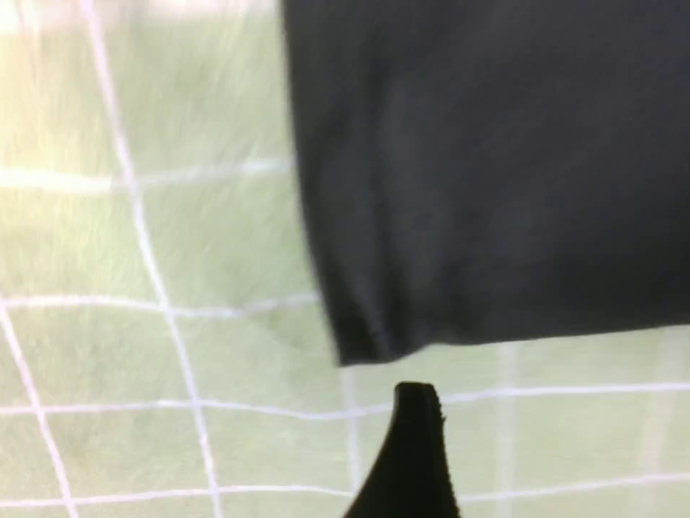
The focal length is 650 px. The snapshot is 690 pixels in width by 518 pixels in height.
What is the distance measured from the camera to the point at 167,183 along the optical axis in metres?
0.16

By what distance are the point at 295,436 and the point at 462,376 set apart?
5.6 cm

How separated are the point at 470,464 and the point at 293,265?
9.3 centimetres

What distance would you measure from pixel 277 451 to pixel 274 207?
8.6cm

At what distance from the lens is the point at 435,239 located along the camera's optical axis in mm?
166

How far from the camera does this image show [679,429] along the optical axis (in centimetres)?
20.2

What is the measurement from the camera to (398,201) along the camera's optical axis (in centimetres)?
16.0

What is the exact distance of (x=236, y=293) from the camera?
0.580 feet

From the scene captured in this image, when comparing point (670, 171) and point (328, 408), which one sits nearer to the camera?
point (670, 171)

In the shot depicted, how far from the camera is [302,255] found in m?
0.17

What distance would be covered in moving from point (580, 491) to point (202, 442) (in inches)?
4.95

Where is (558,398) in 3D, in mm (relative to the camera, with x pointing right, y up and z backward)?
(65, -42, -196)

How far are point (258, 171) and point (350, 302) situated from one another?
1.69 inches

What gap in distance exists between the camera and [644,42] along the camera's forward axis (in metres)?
0.14

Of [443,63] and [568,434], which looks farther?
[568,434]

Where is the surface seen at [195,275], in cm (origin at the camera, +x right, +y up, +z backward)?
(-4.0, -0.4, -17.4)

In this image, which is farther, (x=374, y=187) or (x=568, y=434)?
(x=568, y=434)

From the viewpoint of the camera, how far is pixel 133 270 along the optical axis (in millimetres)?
173

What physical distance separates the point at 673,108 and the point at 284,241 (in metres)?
0.10

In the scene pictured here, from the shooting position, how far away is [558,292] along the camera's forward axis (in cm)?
17.4

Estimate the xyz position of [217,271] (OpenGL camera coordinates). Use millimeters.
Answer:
(-34, -3, -173)
